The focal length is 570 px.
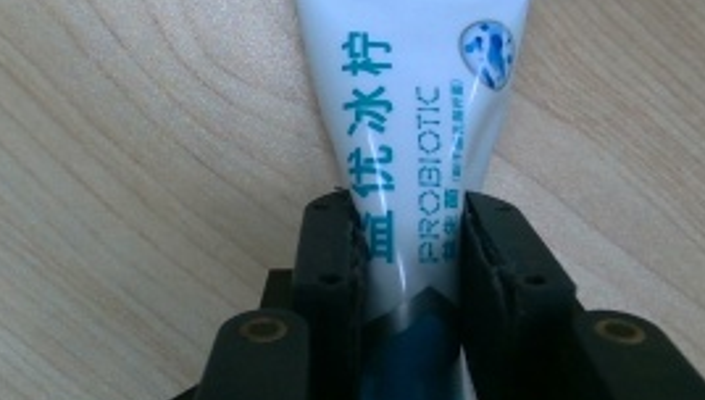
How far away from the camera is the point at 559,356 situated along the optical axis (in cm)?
7.1

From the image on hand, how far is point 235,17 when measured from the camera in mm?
113

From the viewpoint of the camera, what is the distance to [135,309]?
11.2 centimetres

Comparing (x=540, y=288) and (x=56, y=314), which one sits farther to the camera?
(x=56, y=314)

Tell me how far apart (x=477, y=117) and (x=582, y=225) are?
46 mm

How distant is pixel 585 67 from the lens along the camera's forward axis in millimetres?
118

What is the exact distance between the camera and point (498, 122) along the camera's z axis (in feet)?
0.302

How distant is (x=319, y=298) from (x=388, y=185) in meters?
0.023

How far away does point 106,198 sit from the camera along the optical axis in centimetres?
11.2

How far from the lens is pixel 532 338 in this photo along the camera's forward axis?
0.072 m

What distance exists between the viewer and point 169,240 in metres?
0.113

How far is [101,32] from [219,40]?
23mm

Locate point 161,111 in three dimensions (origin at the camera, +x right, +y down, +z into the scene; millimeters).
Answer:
(-37, -17, 112)

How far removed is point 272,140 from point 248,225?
0.017m

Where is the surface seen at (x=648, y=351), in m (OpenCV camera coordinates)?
(0.033, 0.017, 0.064)

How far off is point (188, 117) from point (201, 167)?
1.0cm

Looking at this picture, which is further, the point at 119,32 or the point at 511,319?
the point at 119,32

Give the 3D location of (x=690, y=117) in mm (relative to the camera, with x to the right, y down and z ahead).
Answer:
(71, -17, 120)

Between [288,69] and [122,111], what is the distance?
1.31 inches

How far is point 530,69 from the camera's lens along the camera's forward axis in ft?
0.384
